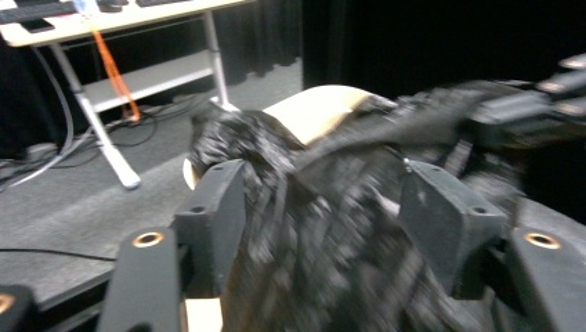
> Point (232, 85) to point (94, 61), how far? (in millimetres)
Approximately 906 mm
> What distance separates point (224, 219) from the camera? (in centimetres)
Approximately 8.1 cm
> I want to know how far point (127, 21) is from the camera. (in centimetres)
Approximately 108.5 cm
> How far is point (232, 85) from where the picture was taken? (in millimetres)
Approximately 2267 mm
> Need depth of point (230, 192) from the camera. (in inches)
Approximately 3.4 in
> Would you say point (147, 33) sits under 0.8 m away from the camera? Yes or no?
No
